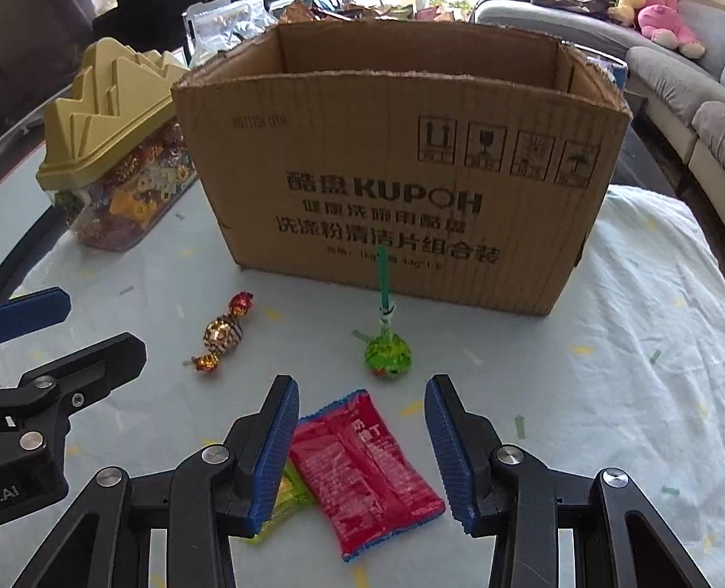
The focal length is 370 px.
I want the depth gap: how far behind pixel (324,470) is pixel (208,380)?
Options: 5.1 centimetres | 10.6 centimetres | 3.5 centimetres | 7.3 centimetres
5.1 centimetres

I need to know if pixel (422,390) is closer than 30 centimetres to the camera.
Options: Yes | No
Yes

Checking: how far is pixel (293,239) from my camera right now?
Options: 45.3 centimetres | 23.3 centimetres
23.3 centimetres

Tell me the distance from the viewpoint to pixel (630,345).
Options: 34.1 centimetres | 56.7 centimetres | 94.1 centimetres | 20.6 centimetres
20.6 centimetres

